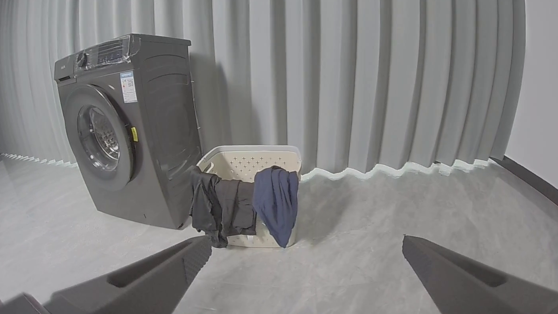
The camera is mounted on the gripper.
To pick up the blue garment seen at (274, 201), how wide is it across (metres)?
Approximately 0.137 m.
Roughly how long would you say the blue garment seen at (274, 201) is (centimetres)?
Approximately 22.5 cm.
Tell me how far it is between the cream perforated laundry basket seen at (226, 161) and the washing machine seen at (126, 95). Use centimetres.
Approximately 49.5 cm.
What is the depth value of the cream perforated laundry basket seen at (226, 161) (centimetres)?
Approximately 89.9 cm.
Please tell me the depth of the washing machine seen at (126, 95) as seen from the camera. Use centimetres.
Approximately 60.2 cm.
